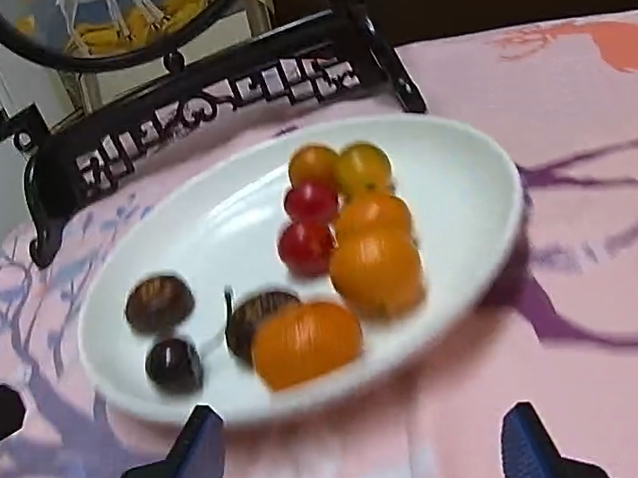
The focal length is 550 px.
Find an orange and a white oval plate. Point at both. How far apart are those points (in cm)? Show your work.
Orange: at (302, 342), depth ≈ 20.7 cm
White oval plate: at (212, 234), depth ≈ 37.0 cm
Offset in the image plane ≈ 9.8 cm
Depth offset = 37.0 − 20.7 = 16.3 cm
Straight-line distance = √(offset in the image plane² + depth offset²) = √(9.8² + 16.3²) = 19.0 cm
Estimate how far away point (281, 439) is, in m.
0.226
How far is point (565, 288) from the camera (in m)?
0.243
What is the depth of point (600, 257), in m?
0.249
